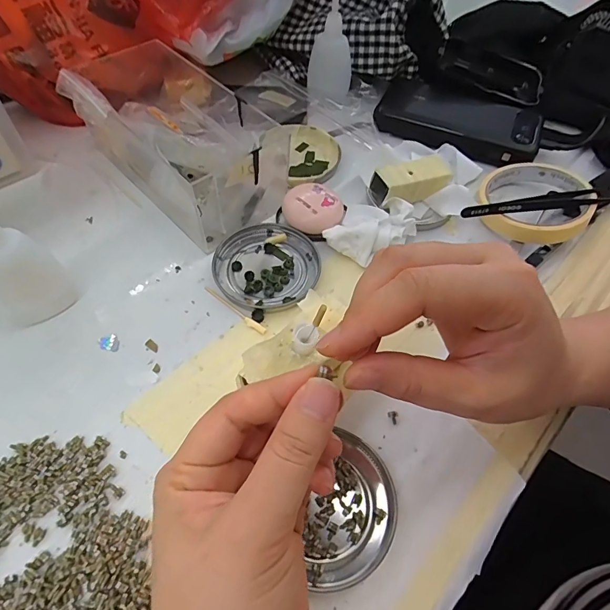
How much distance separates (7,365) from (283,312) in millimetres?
181

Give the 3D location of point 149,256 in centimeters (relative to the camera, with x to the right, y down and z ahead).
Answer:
(-12.0, -3.7, 31.9)

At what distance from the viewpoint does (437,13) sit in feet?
1.40

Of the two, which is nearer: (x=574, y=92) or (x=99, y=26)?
(x=99, y=26)

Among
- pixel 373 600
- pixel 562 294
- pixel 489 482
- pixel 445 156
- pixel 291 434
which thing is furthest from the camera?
pixel 445 156

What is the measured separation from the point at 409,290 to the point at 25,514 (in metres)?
0.23

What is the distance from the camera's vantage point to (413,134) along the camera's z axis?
0.41m

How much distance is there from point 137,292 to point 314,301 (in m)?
0.13

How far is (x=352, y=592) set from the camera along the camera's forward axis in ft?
0.68

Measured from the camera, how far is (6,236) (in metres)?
0.24

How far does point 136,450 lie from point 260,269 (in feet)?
0.49

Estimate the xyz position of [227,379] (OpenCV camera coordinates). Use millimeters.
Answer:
(-50, 48, 266)

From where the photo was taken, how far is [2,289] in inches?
9.84

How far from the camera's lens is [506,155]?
388 mm

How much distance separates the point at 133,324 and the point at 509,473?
0.26 metres

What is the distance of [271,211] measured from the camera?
13.69 inches

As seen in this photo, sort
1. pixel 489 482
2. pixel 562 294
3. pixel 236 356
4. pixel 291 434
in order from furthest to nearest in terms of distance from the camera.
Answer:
pixel 562 294 → pixel 236 356 → pixel 489 482 → pixel 291 434

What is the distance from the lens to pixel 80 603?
0.20 metres

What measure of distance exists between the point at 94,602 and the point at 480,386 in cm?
20.6

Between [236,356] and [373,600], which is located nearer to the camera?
[373,600]

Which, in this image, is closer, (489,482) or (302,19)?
(489,482)

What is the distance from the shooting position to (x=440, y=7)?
1.381 ft

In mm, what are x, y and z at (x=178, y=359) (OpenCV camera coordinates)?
(-84, 37, 274)
